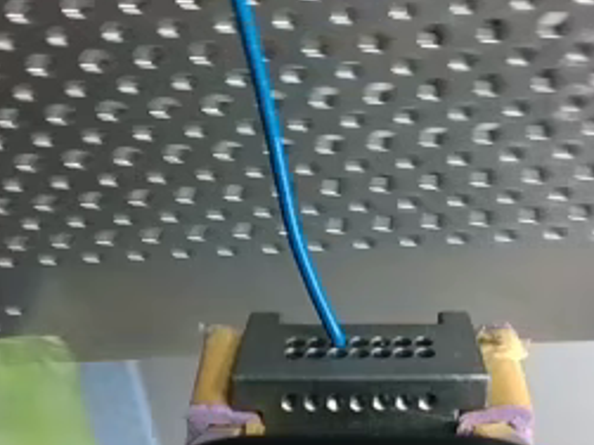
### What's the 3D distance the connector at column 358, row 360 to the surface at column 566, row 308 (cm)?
About 24.0 cm.

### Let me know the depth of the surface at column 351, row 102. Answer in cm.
About 26.3 cm.

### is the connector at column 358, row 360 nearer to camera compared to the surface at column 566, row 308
Yep.

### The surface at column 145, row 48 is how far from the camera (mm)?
About 260 mm.

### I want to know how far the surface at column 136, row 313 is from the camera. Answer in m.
About 0.342 m.

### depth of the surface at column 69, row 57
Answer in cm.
About 26.3 cm.

